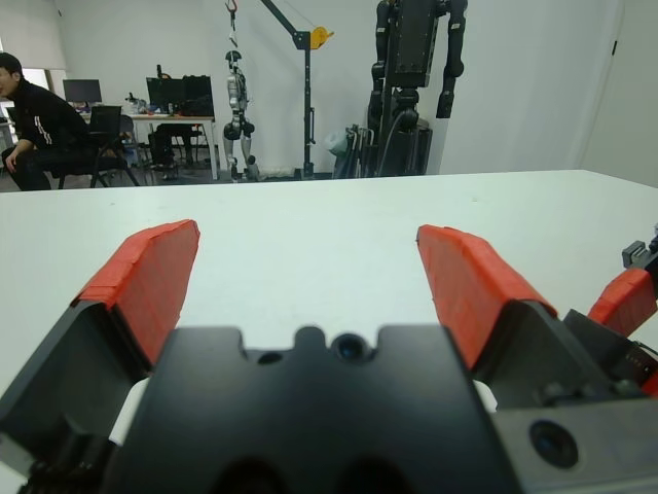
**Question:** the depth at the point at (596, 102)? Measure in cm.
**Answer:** It's 240.0 cm away.

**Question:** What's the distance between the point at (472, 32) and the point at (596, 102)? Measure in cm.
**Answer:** Just about 123.8 cm.

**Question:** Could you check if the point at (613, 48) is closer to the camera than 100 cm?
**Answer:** no

